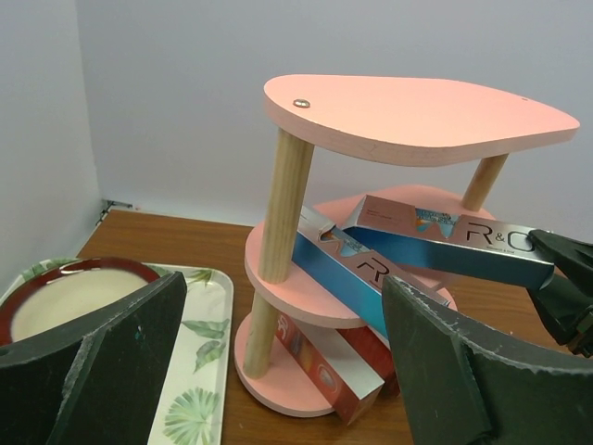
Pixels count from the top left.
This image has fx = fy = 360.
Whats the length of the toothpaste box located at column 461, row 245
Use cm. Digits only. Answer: 19.3
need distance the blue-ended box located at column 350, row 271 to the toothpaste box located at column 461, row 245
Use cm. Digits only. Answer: 11.3
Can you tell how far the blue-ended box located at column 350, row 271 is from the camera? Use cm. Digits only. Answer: 31.9
